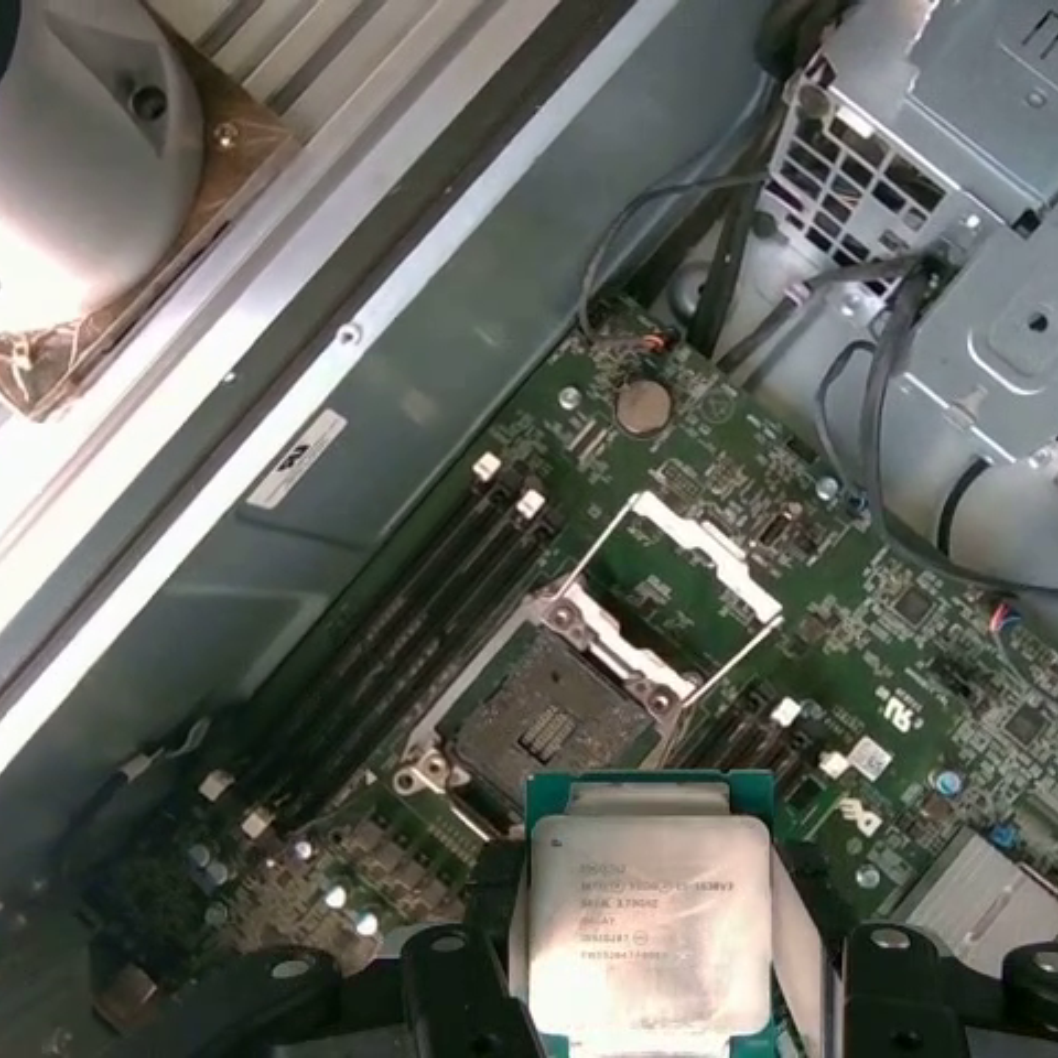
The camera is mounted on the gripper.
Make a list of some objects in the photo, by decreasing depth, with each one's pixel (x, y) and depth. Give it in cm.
black cable: [805, 294], 34.0 cm
black cable: [717, 294], 33.7 cm
black cable: [948, 512], 32.4 cm
black RAM slot: [437, 611], 32.1 cm
black RAM slot: [362, 646], 32.1 cm
black RAM slot: [486, 598], 32.0 cm
black RAM slot: [704, 752], 31.2 cm
black RAM slot: [739, 748], 31.1 cm
black RAM slot: [787, 779], 30.9 cm
metal CPU socket: [646, 933], 15.5 cm

